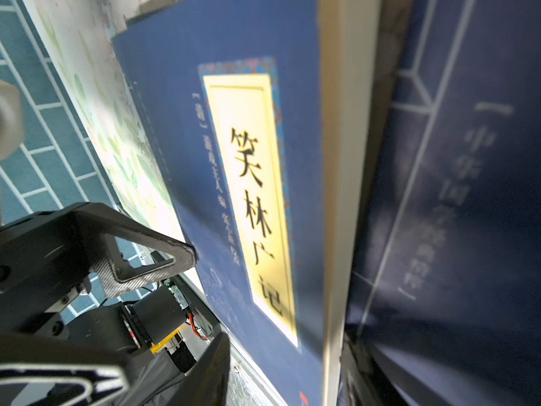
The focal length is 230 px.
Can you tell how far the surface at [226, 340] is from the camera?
approximately 9.1 cm
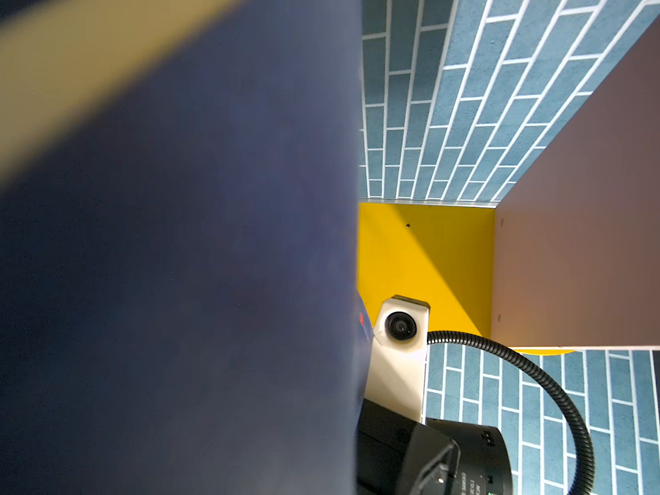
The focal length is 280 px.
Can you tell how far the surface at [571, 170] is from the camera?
approximately 28.9 cm
